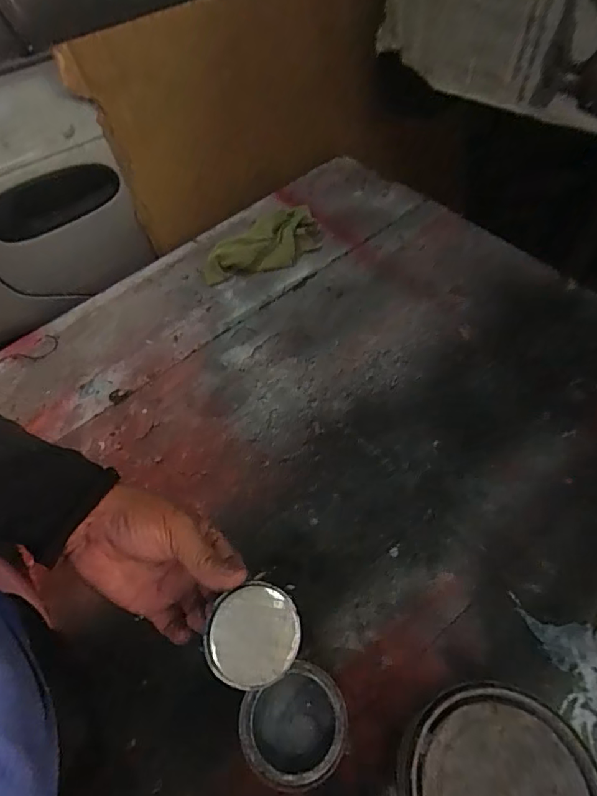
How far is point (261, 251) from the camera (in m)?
0.709
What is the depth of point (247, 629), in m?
0.303
